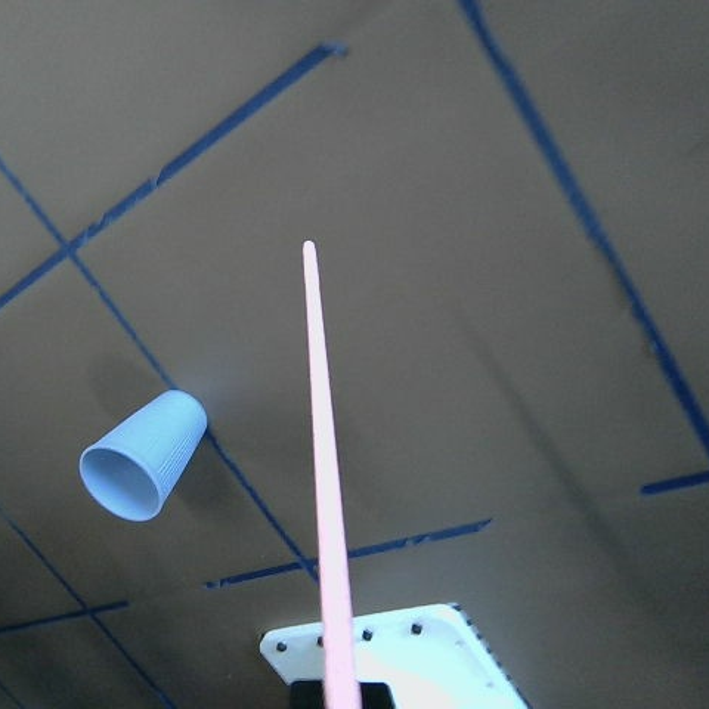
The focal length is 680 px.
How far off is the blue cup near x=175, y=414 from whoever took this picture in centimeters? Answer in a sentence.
Seen from the camera, the blue cup near x=175, y=414 lies at a depth of 62.2 centimeters.

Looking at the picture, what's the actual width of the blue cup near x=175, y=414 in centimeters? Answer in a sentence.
The width across the blue cup near x=175, y=414 works out to 6.9 centimeters.

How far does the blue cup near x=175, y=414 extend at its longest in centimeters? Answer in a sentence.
Measured along its longest side, the blue cup near x=175, y=414 is about 12.6 centimeters.

